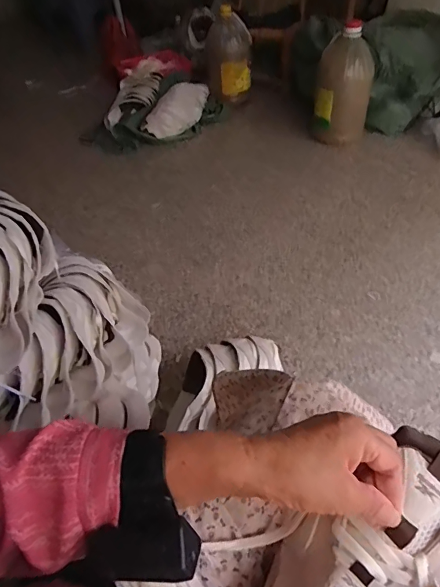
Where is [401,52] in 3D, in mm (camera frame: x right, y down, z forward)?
(681, -903, 1602)

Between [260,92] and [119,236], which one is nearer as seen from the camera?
[119,236]

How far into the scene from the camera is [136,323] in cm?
80.5

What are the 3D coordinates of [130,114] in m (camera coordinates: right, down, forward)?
(-0.345, -0.691, 1.646)

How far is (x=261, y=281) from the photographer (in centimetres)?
115.5

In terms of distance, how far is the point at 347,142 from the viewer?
1601 mm

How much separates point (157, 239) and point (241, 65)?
92.3cm

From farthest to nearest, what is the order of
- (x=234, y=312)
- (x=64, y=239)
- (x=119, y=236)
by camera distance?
1. (x=119, y=236)
2. (x=64, y=239)
3. (x=234, y=312)

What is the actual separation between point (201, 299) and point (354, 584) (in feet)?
2.79

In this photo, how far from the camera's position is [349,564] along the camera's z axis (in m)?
0.31

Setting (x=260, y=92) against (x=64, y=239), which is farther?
(x=260, y=92)

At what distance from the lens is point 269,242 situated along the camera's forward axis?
49.70 inches

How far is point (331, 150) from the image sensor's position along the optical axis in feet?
5.24

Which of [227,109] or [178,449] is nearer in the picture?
[178,449]

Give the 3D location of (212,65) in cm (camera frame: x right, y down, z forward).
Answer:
(-3.0, -94.4, 176.7)

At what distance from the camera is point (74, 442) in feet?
0.97

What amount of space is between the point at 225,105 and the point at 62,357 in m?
1.51

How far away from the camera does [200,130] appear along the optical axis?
1.70 metres

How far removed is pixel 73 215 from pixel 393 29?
1.39 metres

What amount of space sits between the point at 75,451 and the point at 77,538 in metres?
0.06

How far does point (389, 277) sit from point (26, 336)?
0.91 metres

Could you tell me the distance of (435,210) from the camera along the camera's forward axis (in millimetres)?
1324

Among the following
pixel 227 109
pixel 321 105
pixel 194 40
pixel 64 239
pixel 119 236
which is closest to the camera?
pixel 64 239
